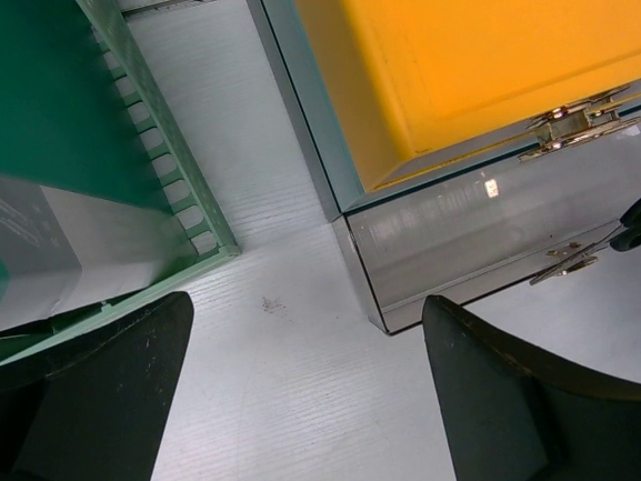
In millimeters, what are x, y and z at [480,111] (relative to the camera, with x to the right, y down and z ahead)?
(52, -42, 140)

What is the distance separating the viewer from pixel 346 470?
36.5 cm

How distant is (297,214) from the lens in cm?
36.8

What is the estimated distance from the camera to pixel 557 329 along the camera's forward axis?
1.262 feet

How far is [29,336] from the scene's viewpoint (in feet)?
0.898

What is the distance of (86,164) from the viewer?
22.0 cm

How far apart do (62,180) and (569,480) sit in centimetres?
20.2

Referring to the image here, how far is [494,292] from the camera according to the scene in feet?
1.248

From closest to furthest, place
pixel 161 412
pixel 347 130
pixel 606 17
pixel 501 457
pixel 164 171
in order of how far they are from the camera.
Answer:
pixel 501 457 < pixel 161 412 < pixel 606 17 < pixel 347 130 < pixel 164 171

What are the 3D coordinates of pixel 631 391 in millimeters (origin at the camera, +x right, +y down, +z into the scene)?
(49, 24, 66)

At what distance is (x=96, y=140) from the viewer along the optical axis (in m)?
0.252

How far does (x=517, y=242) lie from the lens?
0.384 meters

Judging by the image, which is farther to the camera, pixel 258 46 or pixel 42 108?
pixel 258 46

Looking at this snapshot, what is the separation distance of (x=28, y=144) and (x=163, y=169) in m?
0.186

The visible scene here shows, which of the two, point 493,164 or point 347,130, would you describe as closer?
point 347,130

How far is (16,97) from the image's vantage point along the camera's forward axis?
179 millimetres

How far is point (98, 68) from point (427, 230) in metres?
0.287

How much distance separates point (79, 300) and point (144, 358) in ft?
0.277

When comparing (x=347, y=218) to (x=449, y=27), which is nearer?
(x=449, y=27)

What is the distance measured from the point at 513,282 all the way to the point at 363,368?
0.499ft

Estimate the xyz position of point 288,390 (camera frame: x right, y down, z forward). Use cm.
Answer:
(-2.7, 12.6, 36.3)

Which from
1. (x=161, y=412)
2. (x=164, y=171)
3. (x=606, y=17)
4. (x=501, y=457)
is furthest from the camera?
(x=164, y=171)

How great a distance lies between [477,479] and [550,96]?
0.119 metres
